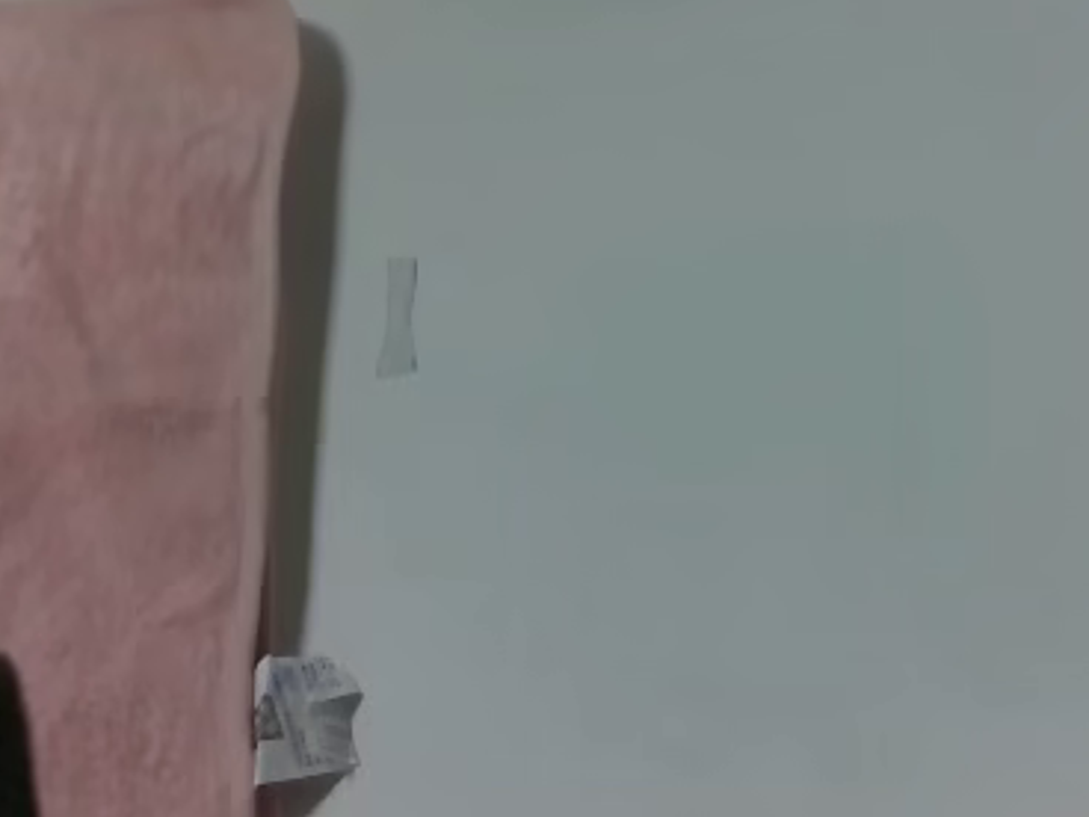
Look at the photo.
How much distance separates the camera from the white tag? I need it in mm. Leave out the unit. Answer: 400
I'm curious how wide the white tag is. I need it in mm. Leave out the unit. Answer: 22
